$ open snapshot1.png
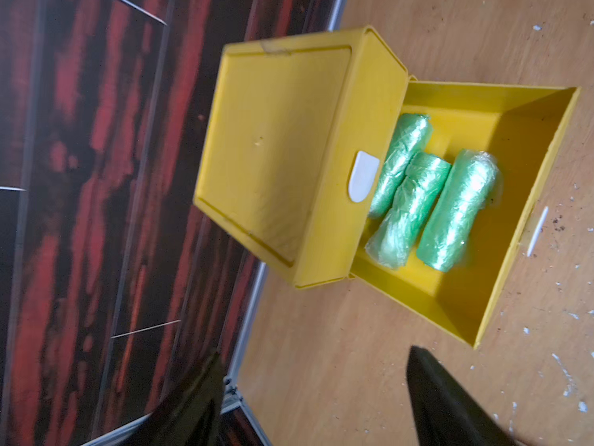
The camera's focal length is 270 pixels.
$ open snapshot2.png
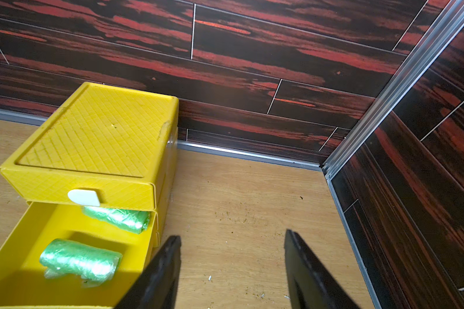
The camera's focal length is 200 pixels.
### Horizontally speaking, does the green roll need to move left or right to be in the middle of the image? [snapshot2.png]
right

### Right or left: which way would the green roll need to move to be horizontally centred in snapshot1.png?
left

